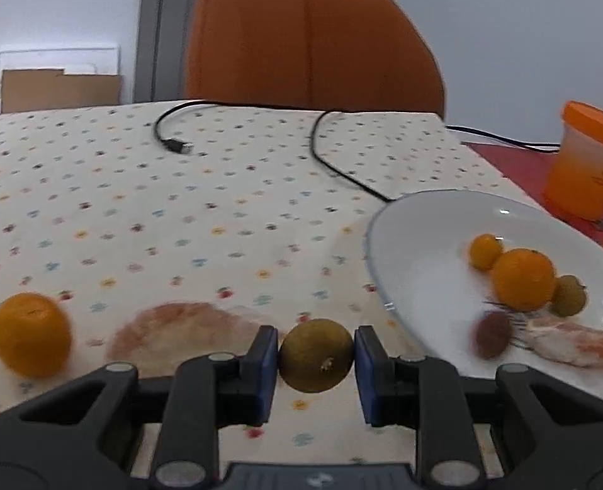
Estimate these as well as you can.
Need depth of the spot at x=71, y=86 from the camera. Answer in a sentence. The distance between the lens and the spot at x=71, y=86 is 139.5 centimetres.
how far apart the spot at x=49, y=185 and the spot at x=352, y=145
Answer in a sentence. The actual distance between the spot at x=49, y=185 and the spot at x=352, y=145 is close to 28.8 centimetres.
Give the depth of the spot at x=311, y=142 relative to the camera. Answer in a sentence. The camera's distance to the spot at x=311, y=142 comes out to 44.3 centimetres.
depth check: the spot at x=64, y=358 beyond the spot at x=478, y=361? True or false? False.
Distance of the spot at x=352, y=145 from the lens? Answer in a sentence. From where the picture was taken, the spot at x=352, y=145 is about 46.2 centimetres away.
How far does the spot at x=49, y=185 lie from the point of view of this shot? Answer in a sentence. The spot at x=49, y=185 lies at roughly 31.4 centimetres from the camera.
